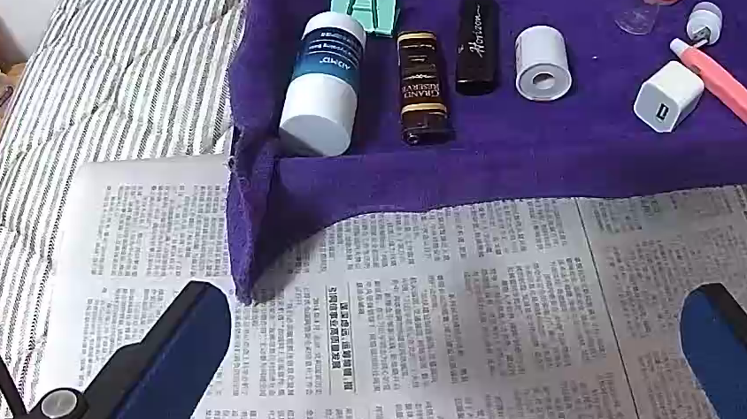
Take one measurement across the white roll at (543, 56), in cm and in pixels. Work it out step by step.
Real size ≈ 4.2 cm
Opposite edges: (543, 26), (543, 102)
Size in the image = 102 − 26 = 76 px
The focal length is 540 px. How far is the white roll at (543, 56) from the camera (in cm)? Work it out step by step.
Distance from the camera = focal length × real size ÷ size in the image = 540 × 4.2 ÷ 76 = 29.8 cm
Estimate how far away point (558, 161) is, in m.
0.24
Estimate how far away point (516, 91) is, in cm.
30.4
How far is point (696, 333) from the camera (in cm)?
10.0
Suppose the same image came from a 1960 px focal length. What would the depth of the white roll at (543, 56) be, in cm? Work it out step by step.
Distance from the camera = focal length × real size ÷ size in the image = 1960 × 4.2 ÷ 76 = 108.3 cm
